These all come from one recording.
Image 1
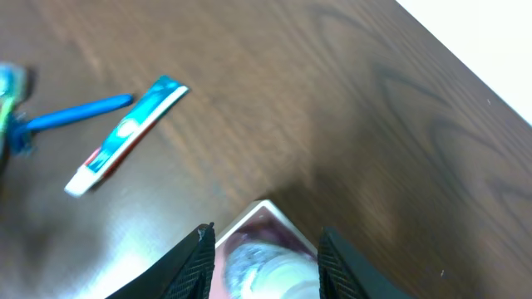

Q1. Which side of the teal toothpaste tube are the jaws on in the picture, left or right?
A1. right

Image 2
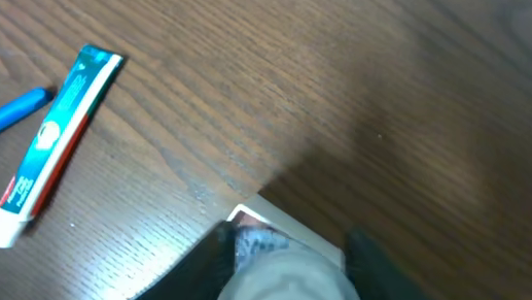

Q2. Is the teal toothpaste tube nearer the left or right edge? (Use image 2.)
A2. left

